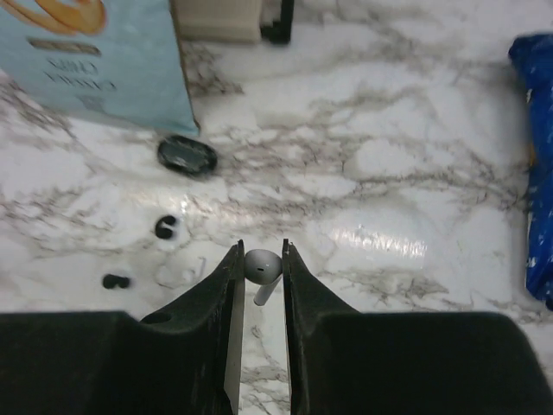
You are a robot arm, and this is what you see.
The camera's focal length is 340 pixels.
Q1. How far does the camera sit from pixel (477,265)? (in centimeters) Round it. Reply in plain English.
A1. Seen from the camera, pixel (477,265) lies at a depth of 35 cm.

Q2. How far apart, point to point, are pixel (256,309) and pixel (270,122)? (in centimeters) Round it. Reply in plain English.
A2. The straight-line distance between pixel (256,309) and pixel (270,122) is 32 cm.

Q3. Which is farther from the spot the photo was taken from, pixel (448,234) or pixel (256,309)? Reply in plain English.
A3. In terms of distance to the camera, between pixel (448,234) and pixel (256,309) the larger belongs to pixel (448,234).

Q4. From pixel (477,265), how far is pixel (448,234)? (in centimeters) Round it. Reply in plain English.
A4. Pixel (448,234) lies at a distance from pixel (477,265) of about 4 cm.

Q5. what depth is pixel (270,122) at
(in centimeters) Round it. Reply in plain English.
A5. Measured from the camera, pixel (270,122) is 38 cm away.

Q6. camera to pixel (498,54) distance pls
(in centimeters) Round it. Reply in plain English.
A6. From the viewpoint of this photo, pixel (498,54) is 39 cm away.

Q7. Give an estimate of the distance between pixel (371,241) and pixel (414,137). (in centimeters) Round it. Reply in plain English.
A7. Between pixel (371,241) and pixel (414,137), the distance is 13 cm.

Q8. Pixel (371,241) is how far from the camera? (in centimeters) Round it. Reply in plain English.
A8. In this image, the depth of pixel (371,241) is roughly 36 cm.

